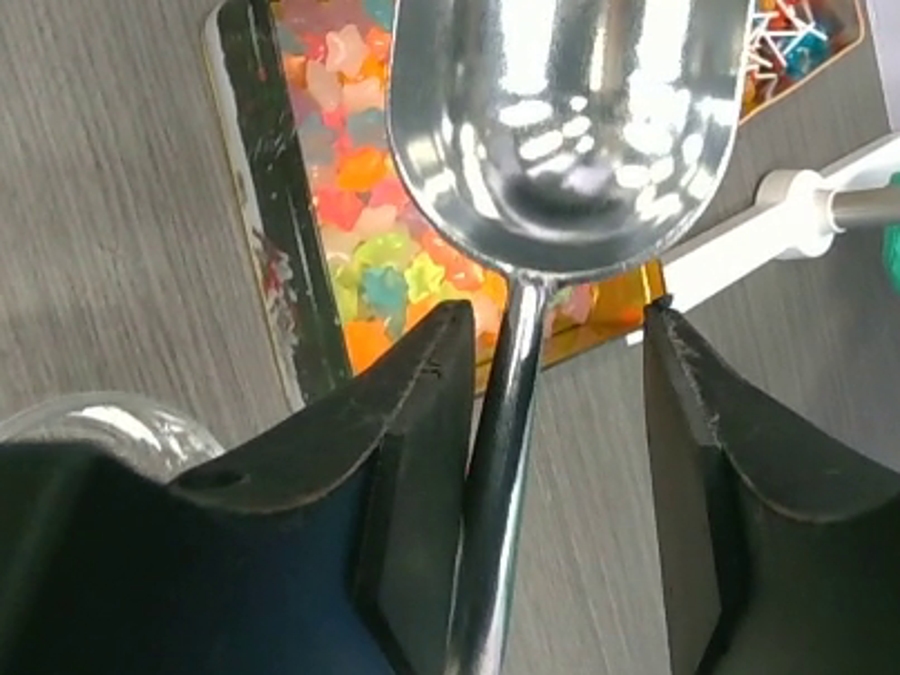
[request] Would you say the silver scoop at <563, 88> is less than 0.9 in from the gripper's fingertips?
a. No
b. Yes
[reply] a.
